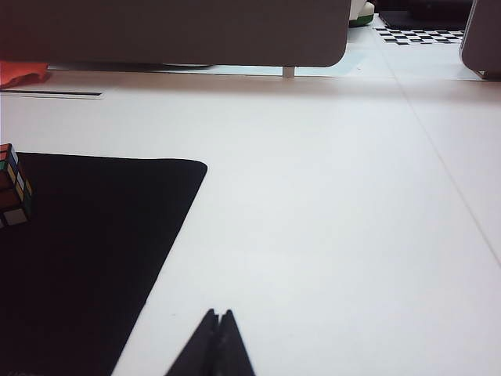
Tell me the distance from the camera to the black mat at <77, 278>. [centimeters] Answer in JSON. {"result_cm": 27.8}
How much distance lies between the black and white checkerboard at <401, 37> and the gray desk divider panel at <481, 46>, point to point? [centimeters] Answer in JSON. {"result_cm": 36.0}
